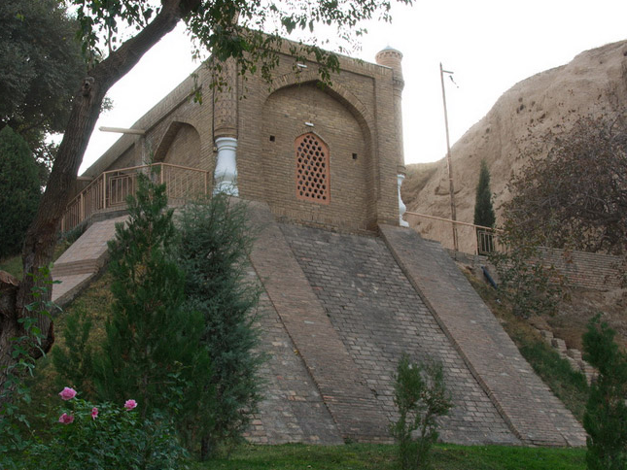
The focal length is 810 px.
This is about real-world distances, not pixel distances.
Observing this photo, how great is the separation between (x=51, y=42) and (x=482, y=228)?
12243 millimetres

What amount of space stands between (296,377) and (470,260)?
27.6ft

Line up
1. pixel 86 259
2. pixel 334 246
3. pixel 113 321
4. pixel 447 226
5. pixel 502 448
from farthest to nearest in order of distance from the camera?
pixel 447 226 > pixel 334 246 > pixel 86 259 > pixel 502 448 > pixel 113 321

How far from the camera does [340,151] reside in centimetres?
1767

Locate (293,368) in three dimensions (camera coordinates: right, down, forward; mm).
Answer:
(-282, 1838, 11120)

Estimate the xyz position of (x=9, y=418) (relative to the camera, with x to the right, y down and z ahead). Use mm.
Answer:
(-1857, 1118, 4895)

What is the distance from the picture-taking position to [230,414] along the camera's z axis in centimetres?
821

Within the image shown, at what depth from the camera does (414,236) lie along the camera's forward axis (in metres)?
17.3

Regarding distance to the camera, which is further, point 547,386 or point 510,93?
point 510,93

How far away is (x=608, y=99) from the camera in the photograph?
29.4 meters

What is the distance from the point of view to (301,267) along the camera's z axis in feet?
46.9

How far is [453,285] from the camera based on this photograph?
15.9 meters

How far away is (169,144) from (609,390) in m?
12.8

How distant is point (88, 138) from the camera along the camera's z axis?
267 inches

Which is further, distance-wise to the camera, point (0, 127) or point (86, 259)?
point (0, 127)

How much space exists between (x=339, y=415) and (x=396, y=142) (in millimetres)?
8777

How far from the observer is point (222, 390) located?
8470 mm

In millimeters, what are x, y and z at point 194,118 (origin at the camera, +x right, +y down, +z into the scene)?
(-2477, -2425, 16813)

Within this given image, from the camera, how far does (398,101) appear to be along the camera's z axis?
60.2 feet

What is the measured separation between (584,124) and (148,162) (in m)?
15.9

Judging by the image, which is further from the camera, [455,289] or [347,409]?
[455,289]

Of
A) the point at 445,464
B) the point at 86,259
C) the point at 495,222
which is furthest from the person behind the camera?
the point at 495,222

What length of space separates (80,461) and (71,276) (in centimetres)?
868
